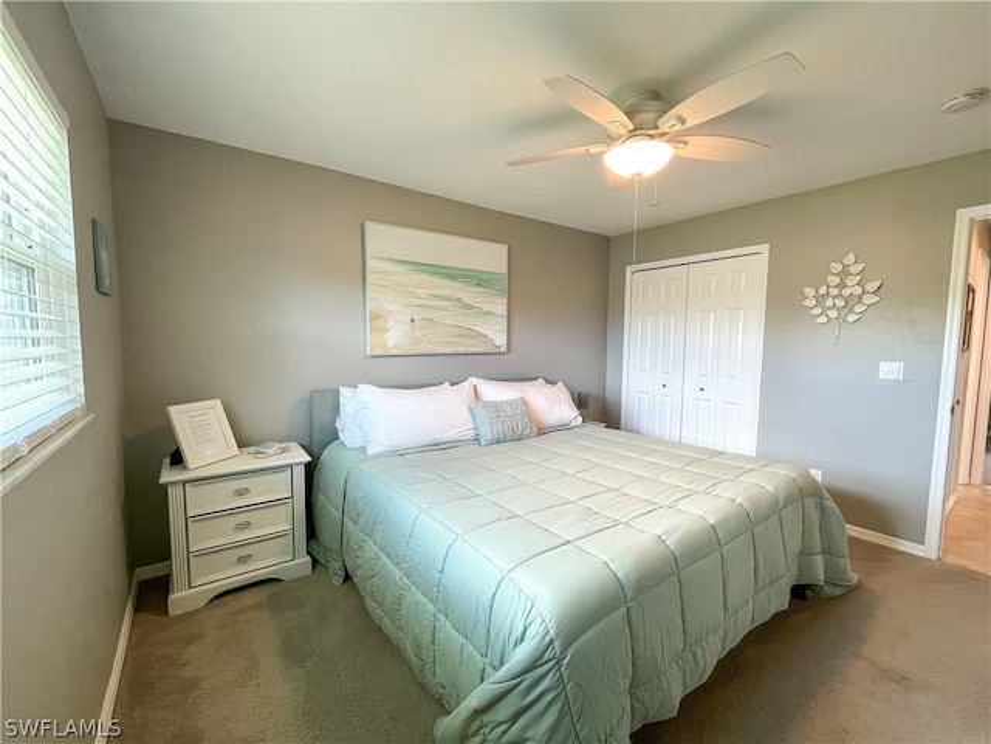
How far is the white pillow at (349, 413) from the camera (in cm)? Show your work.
Endpoints: (343, 386), (351, 448)
True size ≈ 37.7 cm
Size in pixels = √((351 − 343)² + (448 − 386)²) = 63 px
Focal length ≈ 430 px
Depth = focal length × true size ÷ size in pixels = 430 × 37.7 ÷ 63 = 257.3 cm
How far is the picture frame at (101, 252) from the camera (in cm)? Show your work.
Endpoints: (99, 220), (105, 296)
True size ≈ 30.4 cm
Size in pixels = √((105 − 99)² + (296 − 220)²) = 76 px
Depth = focal length × true size ÷ size in pixels = 430 × 30.4 ÷ 76 = 172.0 cm
